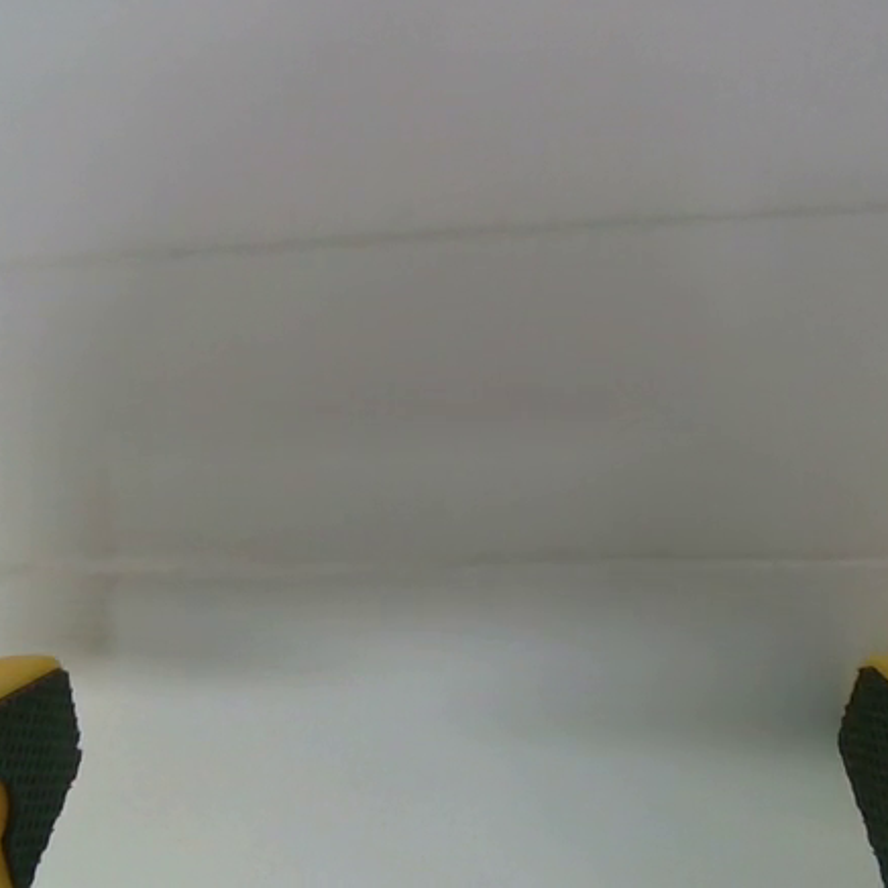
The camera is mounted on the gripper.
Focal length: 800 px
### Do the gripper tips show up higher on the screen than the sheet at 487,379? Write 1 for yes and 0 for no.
0

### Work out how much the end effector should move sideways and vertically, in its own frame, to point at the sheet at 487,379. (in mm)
right: 4 and up: 24

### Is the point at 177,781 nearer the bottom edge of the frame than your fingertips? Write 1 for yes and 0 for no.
1

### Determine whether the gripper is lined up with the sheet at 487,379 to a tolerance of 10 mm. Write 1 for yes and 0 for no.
0

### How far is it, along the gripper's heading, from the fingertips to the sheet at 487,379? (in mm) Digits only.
35

